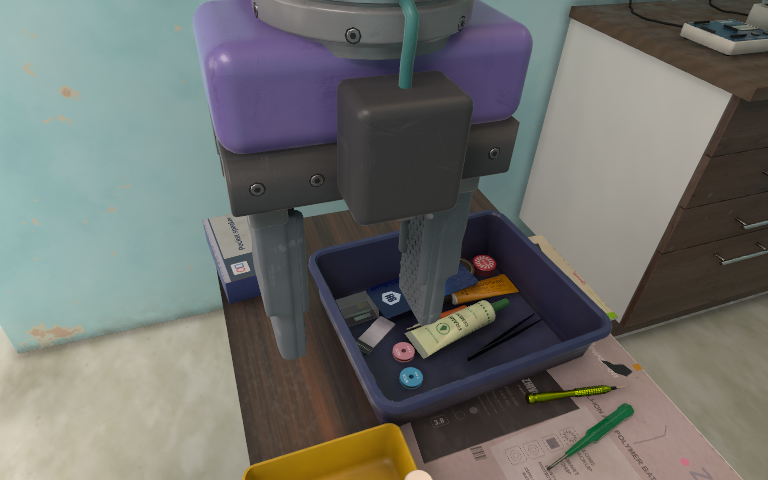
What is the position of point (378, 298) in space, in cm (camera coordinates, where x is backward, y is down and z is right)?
(-67.5, 7.7, -0.7)

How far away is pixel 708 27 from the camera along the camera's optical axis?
122.7 centimetres

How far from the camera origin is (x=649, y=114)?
128.7 centimetres

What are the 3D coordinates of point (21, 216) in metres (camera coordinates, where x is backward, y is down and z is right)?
(-1.277, -0.059, -0.906)

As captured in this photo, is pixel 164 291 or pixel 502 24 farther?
pixel 164 291

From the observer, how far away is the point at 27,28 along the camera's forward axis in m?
1.05

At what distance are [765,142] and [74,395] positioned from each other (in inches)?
74.32

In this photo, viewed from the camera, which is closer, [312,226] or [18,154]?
[312,226]

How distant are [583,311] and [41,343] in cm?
157.2

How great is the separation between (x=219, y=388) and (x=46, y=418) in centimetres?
44.5

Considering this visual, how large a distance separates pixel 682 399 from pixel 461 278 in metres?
1.18

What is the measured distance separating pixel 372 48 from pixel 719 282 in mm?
1760

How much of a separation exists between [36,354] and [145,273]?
0.41m

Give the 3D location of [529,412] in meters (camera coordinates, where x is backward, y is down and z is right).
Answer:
(-0.580, 0.196, 0.165)

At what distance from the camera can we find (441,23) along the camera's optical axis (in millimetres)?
131

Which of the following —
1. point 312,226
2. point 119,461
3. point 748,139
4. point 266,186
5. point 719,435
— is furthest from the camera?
point 719,435

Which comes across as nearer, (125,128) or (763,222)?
(125,128)

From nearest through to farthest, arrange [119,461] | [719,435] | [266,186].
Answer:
[266,186]
[119,461]
[719,435]

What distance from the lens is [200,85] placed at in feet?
4.06

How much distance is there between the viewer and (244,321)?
66.6 cm

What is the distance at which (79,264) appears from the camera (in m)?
1.41

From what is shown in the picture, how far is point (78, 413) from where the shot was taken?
1.38 m

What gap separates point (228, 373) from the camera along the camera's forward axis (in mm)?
1503
